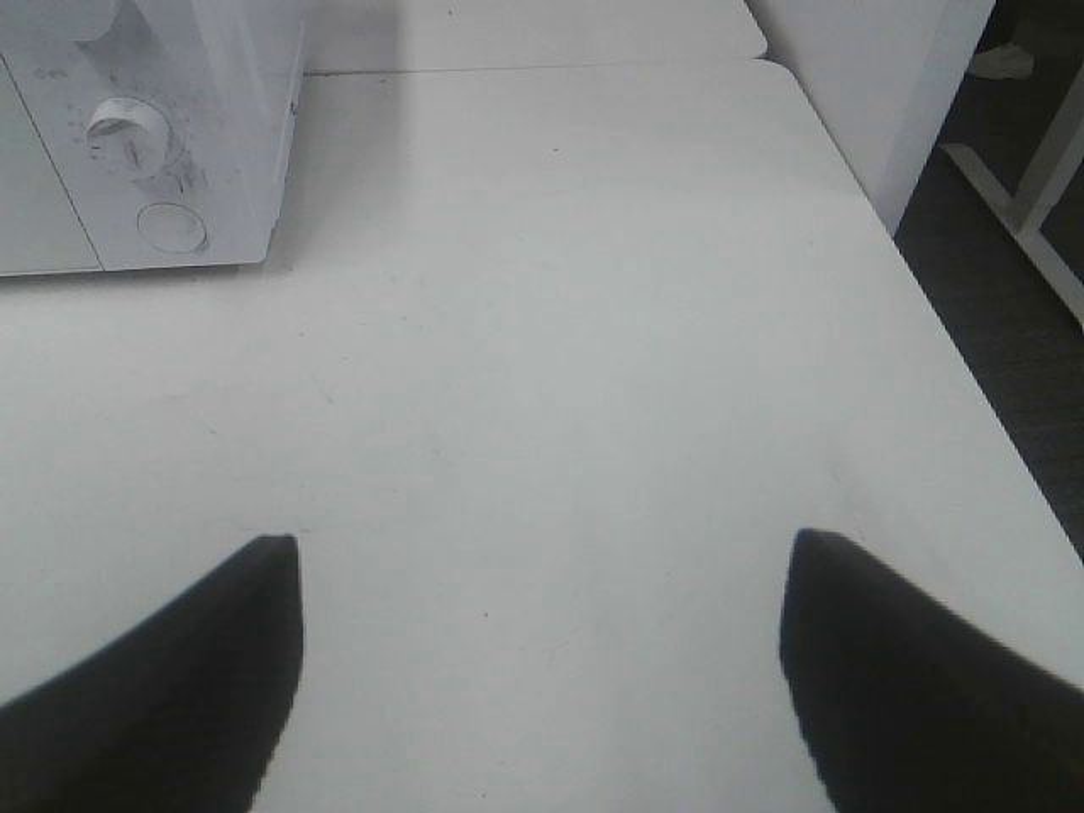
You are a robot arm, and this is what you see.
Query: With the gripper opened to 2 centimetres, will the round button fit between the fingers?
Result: No.
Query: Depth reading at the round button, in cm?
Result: 47.9 centimetres.
